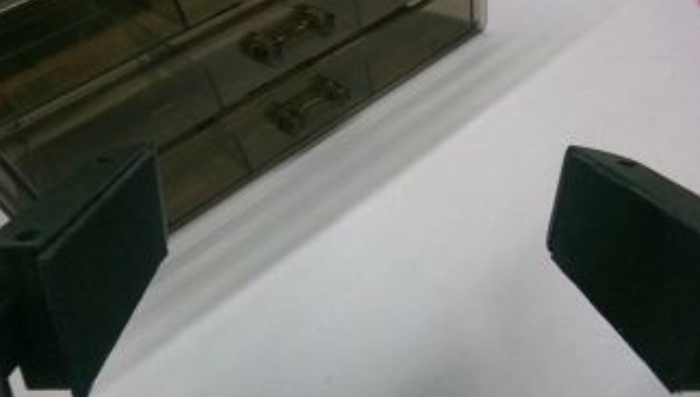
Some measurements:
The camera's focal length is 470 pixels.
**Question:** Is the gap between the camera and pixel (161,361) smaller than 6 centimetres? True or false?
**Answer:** false

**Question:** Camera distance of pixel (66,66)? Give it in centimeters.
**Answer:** ~14.0 centimetres

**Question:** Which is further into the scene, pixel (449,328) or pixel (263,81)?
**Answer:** pixel (263,81)

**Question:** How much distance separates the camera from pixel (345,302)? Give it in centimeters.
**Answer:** ~15.5 centimetres

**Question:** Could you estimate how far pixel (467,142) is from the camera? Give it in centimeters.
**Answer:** ~19.9 centimetres

